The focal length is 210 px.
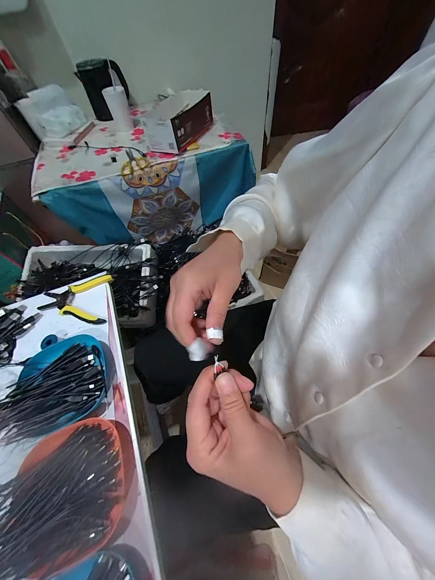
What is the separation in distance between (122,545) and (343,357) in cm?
34.6

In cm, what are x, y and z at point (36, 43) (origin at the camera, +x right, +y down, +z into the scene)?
(-58.6, -79.6, 68.6)

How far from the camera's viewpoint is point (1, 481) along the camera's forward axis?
305mm

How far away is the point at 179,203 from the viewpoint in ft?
2.71

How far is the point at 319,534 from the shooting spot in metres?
0.17

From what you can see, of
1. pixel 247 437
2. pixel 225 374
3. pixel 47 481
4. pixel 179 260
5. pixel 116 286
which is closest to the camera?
pixel 247 437

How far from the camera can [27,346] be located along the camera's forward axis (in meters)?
0.41

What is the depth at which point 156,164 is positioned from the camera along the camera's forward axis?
0.69 m

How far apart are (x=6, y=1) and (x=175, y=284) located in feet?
3.30

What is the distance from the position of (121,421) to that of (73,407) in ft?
0.25

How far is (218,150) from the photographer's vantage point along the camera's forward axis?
2.367 ft

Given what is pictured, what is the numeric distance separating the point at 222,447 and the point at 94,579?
25.1 cm

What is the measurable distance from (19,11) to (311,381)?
1.18 m

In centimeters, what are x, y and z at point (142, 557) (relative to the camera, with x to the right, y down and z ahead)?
(-9.0, 31.9, 25.3)

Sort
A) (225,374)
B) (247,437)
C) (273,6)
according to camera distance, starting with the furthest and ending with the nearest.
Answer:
(273,6) → (225,374) → (247,437)

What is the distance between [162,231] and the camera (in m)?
0.94

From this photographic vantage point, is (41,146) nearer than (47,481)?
No

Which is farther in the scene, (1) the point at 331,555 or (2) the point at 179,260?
(2) the point at 179,260

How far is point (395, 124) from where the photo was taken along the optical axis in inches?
6.86

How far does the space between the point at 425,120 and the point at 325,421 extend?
268 mm

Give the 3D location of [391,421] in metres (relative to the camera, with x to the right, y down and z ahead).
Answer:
(0.140, 0.106, 0.171)

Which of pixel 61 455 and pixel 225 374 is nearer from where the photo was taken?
pixel 225 374

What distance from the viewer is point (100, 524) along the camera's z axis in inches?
10.12
